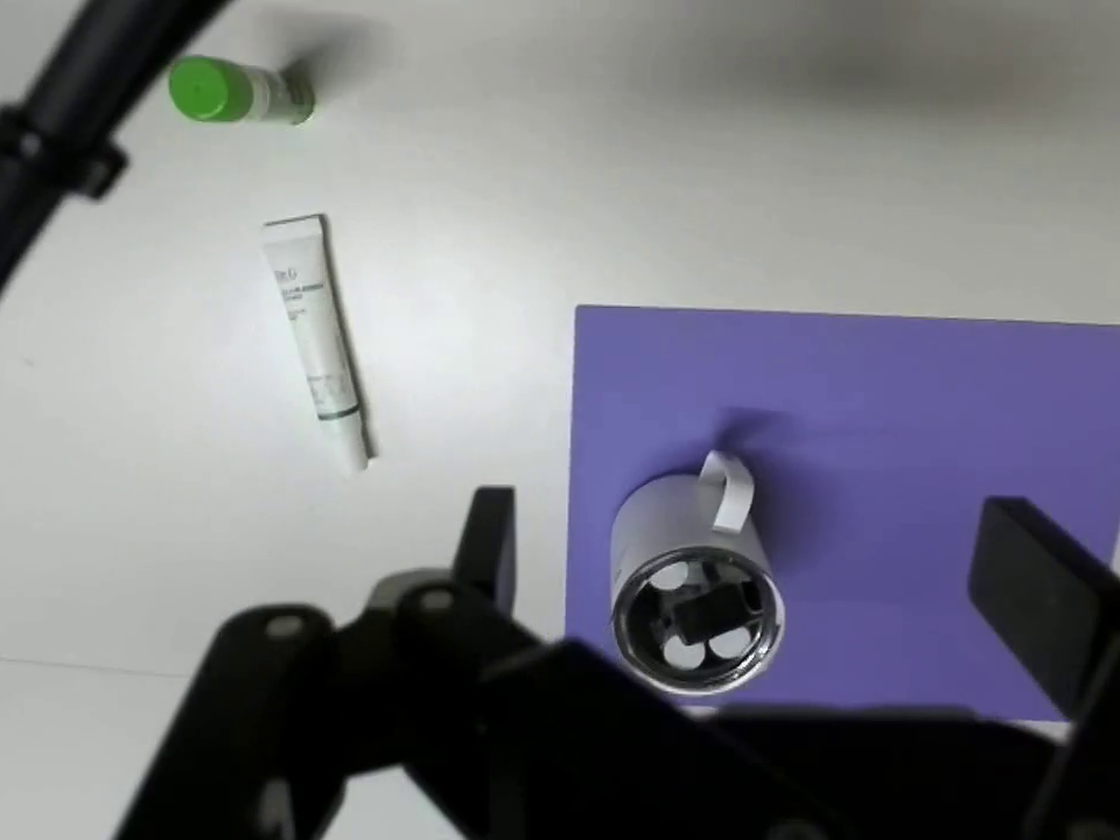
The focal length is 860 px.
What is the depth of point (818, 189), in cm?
45.3
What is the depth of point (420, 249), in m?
0.465
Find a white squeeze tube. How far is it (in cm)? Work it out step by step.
Location: (291, 237)
Opposite edges: (289, 220), (335, 444)
Size in pixels = √((335 - 289)² + (444 - 220)²) = 229 px
Physical size ≈ 12.4 cm
Depth = focal length × physical size / size in pixels = 860 × 12.4 / 229 = 46.6 cm
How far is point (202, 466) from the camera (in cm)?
50.8
